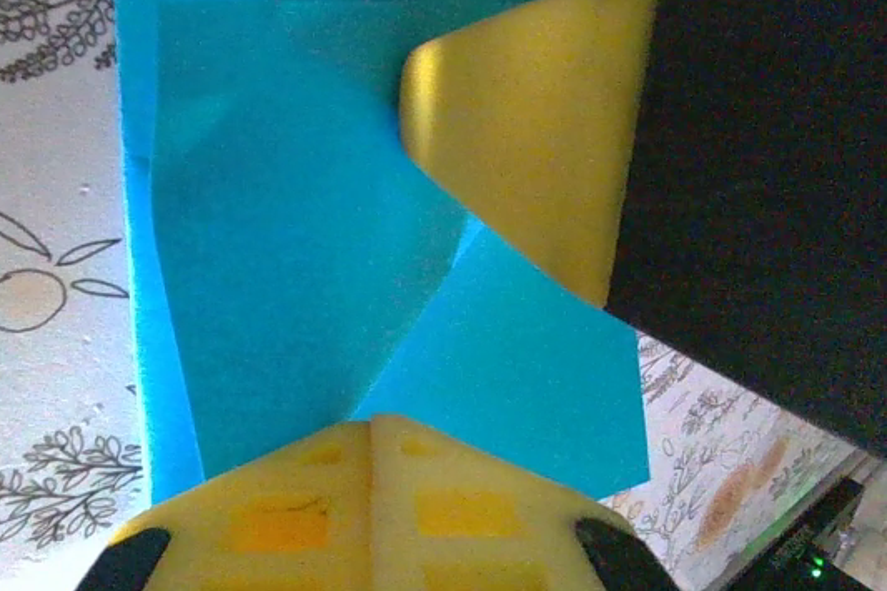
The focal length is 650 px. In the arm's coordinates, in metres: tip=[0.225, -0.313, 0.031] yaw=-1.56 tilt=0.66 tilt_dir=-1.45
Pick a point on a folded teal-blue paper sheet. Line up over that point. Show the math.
Folded teal-blue paper sheet: at (273, 245)
Spot straight below the gripper: (319, 401)
Error right in the picture ≈ -0.007 m
Error up in the picture ≈ 0.029 m
Picture right, in the arm's axes = (cos(yaw), sin(yaw)) = (cos(-1.56), sin(-1.56)) = (0.011, -1.000)
Picture up, in the arm's axes = (-sin(yaw), cos(yaw)) = (1.000, 0.011)
Move = error right * picture right + error up * picture up = -0.007 * (0.011, -1.000) + 0.029 * (1.000, 0.011) = (0.029, 0.007) m
Goal = tip + move = (0.225, -0.313) + (0.029, 0.007) = (0.254, -0.306) m
Length of the move = sqrt(0.029^2 + 0.007^2) = 0.030 m
Lined up to begin with (within 0.02 m)? 0.030 >= 0.02, so no
